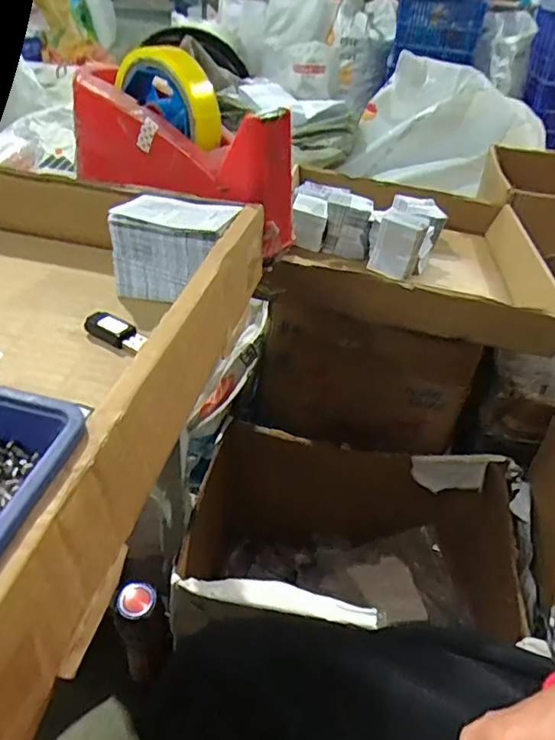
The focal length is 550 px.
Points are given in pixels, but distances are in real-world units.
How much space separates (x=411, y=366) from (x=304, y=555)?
1.290ft

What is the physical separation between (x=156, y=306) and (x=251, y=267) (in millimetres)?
71

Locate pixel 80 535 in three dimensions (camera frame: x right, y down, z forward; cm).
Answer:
(-6.8, 5.7, 19.1)

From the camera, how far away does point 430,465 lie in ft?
2.616

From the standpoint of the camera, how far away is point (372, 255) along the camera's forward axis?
0.776 meters

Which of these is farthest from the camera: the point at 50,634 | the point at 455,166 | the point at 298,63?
the point at 298,63

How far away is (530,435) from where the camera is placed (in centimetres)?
78.4

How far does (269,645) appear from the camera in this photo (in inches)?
16.18

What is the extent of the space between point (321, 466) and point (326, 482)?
0.040 metres

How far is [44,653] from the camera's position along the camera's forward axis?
17.6 centimetres

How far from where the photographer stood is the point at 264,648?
40.7 centimetres

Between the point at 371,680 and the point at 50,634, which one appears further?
the point at 371,680

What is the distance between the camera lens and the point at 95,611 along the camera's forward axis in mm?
208

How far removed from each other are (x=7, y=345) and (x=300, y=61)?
7.650ft

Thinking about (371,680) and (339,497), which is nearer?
(371,680)

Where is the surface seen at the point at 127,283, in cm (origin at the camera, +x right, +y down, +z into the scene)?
(-9.9, -5.7, 36.4)

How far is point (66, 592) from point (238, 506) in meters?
0.792

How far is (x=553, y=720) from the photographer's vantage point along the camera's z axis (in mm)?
209

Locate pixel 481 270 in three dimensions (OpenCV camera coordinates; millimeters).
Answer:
(307, -150, 827)

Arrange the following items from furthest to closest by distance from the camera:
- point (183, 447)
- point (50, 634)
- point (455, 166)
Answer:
point (455, 166) > point (183, 447) > point (50, 634)

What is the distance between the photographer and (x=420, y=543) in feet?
2.506

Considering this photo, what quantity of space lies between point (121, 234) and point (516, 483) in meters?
0.651
